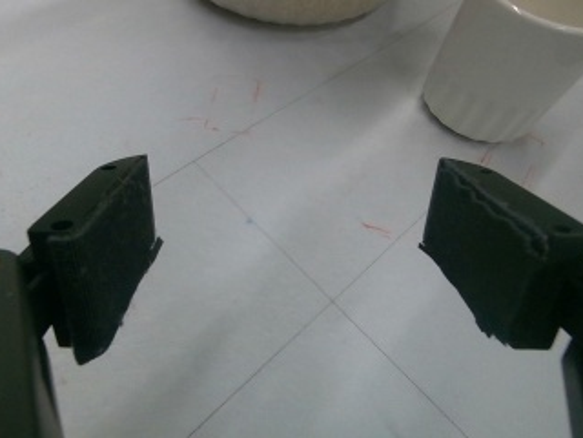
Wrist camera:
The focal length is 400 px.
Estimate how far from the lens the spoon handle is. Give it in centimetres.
Spoon handle not visible.
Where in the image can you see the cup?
(525, 68)
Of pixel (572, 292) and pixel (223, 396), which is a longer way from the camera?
pixel (223, 396)
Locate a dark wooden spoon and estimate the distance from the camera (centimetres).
Not in view.
